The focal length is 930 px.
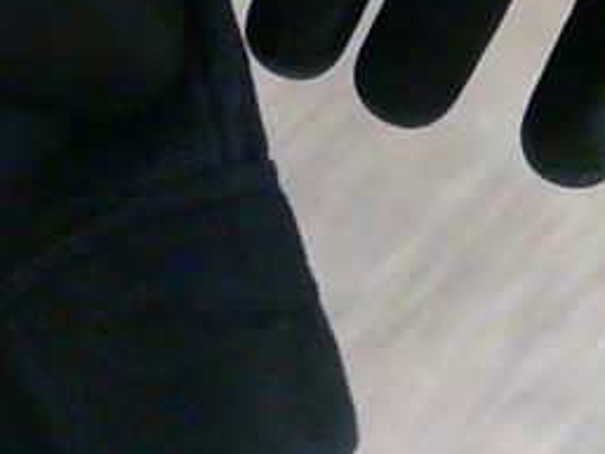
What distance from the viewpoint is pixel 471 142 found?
595 mm

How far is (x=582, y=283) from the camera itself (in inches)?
22.82

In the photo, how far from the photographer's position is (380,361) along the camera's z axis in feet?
2.042

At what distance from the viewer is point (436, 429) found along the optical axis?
24.08 inches

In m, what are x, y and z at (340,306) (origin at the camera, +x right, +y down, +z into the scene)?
(0.025, 0.052, 0.628)

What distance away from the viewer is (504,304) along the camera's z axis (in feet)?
1.954

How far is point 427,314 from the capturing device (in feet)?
2.006

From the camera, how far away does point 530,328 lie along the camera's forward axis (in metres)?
0.591

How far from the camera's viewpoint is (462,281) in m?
0.603

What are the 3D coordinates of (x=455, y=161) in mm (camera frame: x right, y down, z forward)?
(98, -43, 599)

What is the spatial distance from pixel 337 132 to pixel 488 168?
10.2cm

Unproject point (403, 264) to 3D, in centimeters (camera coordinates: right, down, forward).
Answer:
(6.6, 2.4, 61.5)

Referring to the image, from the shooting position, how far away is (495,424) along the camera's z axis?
0.601m

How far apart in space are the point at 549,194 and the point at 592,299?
70 millimetres
